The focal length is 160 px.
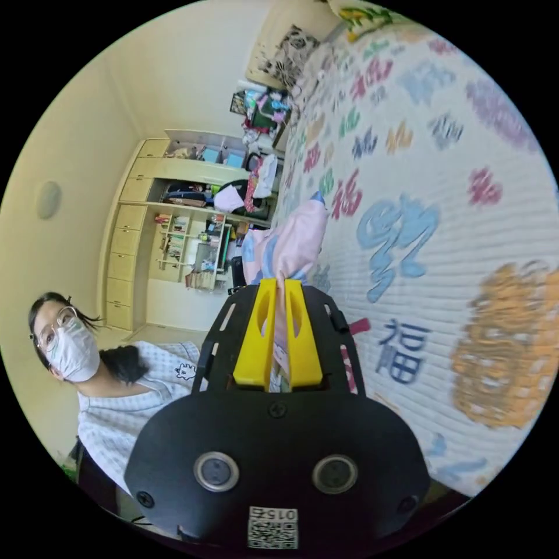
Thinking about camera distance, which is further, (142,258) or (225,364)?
(142,258)

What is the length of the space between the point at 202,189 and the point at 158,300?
240.8 centimetres

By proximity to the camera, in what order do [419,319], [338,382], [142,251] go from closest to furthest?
[338,382] < [419,319] < [142,251]

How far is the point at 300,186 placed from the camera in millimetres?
699

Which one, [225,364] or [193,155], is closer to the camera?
[225,364]

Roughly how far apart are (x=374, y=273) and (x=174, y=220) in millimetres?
3465

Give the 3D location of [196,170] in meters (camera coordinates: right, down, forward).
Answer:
(-1.372, -1.896, 2.206)

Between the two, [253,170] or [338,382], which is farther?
[253,170]

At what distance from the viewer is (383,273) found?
25.7 cm

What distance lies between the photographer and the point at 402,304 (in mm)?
213

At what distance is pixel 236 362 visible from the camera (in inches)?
2.53

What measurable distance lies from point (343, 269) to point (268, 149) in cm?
219.4

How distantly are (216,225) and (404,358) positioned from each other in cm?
305.1

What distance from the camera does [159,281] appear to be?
2.910 meters

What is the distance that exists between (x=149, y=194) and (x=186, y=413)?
338.7 centimetres

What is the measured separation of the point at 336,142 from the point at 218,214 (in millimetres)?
2474

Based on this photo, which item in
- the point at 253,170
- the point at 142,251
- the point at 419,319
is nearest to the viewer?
the point at 419,319

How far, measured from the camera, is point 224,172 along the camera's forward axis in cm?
232.1

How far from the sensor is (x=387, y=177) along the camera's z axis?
0.805 ft

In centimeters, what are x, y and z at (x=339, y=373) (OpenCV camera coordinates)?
(2.5, 3.7, 6.0)

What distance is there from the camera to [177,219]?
2.711m

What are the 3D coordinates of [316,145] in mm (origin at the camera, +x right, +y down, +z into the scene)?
(173, -612, 576)

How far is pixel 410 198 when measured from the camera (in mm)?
201
